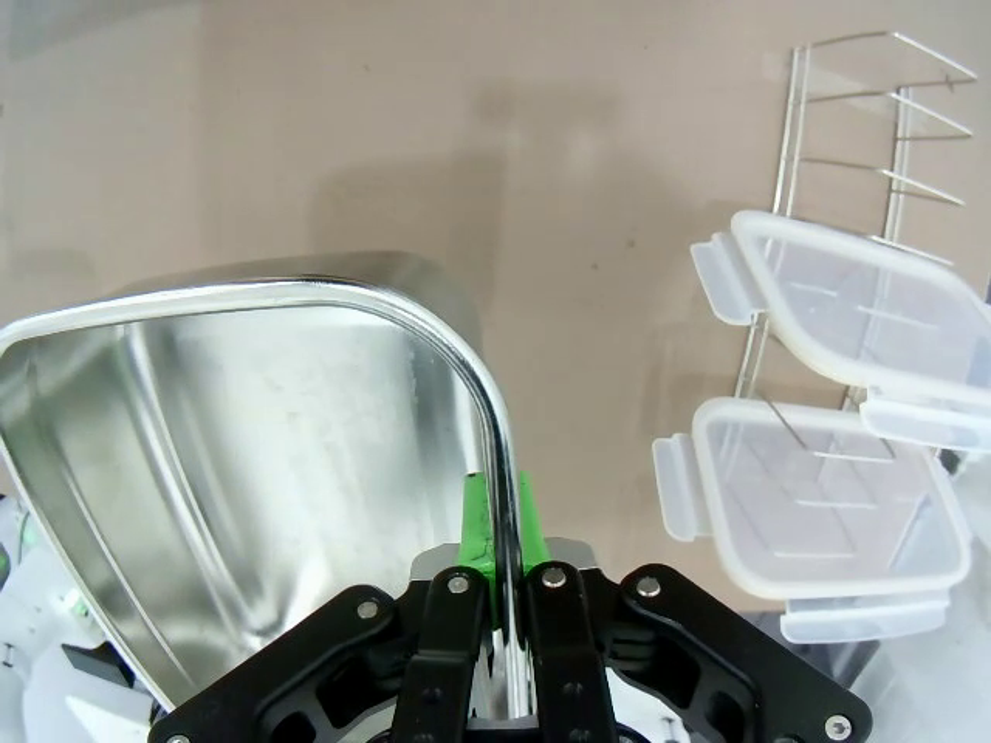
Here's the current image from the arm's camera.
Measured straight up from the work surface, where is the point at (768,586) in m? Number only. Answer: 0.156
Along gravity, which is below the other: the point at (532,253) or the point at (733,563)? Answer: point at (532,253)
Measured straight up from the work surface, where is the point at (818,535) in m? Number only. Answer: 0.121
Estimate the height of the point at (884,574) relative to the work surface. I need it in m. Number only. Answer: 0.149
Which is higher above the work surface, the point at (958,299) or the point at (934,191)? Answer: point at (958,299)
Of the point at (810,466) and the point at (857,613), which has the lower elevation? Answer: point at (810,466)
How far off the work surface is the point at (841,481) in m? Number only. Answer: 0.080
